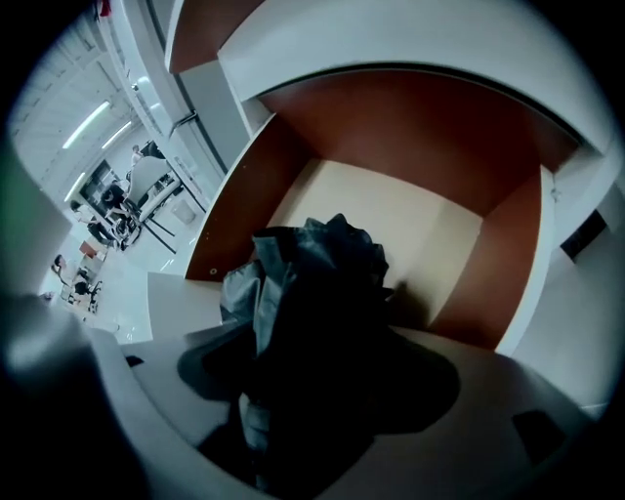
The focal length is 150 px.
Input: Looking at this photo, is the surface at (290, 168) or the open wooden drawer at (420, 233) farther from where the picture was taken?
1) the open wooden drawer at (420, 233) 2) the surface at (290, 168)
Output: 2
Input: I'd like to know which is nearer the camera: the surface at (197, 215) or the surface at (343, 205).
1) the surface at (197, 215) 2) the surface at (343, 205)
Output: 2
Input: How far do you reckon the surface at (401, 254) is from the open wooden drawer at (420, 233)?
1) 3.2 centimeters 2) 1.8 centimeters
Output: 1
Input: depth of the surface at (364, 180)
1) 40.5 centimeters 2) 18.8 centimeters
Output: 2
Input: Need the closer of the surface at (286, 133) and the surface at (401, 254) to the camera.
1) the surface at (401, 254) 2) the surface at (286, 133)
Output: 1
